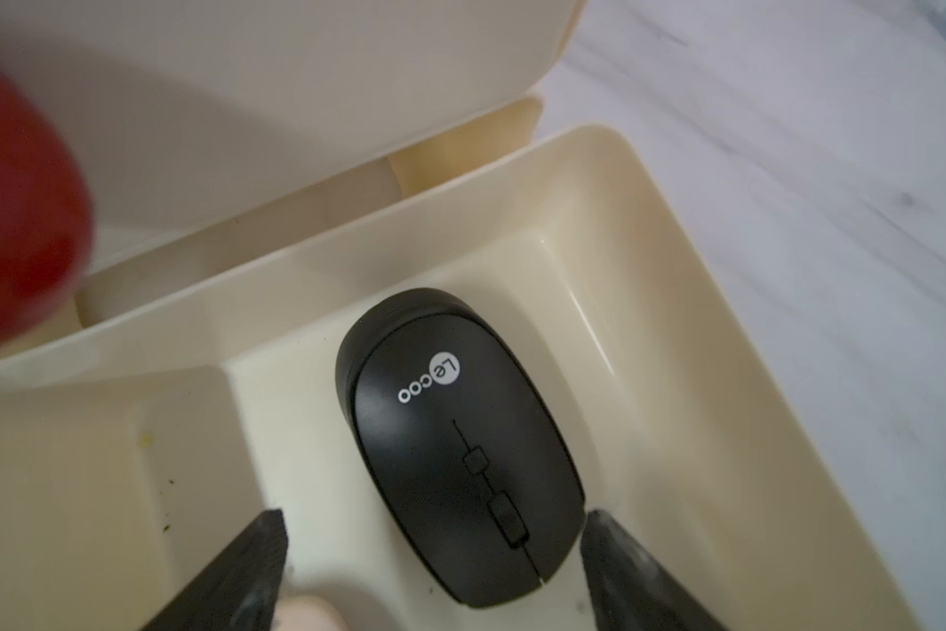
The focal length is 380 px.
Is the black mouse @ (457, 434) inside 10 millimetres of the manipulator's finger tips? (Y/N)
N
